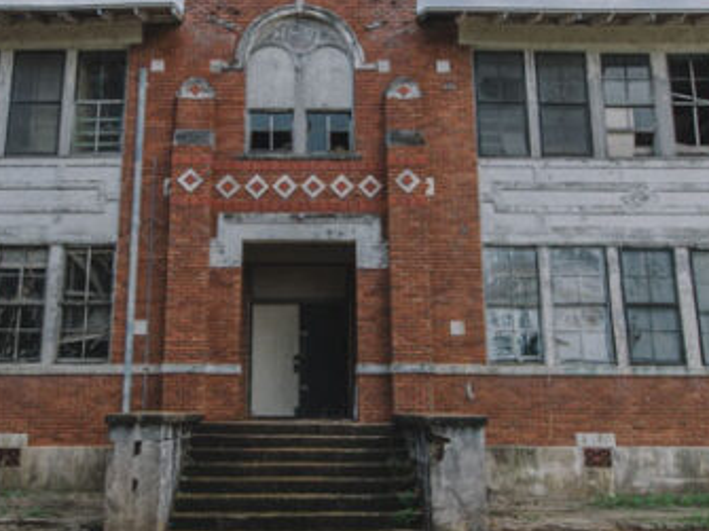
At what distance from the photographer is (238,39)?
12063 millimetres

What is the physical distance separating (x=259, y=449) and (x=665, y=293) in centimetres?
710

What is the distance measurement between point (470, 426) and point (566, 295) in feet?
14.2

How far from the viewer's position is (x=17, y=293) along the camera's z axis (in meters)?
11.4

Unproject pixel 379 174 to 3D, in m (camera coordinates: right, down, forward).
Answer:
(0.39, -1.54, 11.79)

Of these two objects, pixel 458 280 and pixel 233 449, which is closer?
pixel 233 449

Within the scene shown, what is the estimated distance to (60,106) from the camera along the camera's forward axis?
11.9 metres

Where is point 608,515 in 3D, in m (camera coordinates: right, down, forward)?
(3.36, 3.31, 9.99)

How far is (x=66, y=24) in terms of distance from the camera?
11.7 meters

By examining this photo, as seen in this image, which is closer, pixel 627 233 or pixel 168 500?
pixel 168 500

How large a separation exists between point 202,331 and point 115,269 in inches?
73.1

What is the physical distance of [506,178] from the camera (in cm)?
1211

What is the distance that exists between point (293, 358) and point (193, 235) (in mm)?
3189

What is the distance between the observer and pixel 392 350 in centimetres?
1111

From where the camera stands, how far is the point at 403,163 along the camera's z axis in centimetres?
1159

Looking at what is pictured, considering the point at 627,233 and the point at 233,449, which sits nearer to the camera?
the point at 233,449

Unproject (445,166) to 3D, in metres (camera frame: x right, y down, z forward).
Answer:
(1.49, -1.70, 11.98)

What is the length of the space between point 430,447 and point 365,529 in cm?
120

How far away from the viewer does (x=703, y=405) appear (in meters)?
11.7

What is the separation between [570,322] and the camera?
39.0 ft

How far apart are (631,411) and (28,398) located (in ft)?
31.0
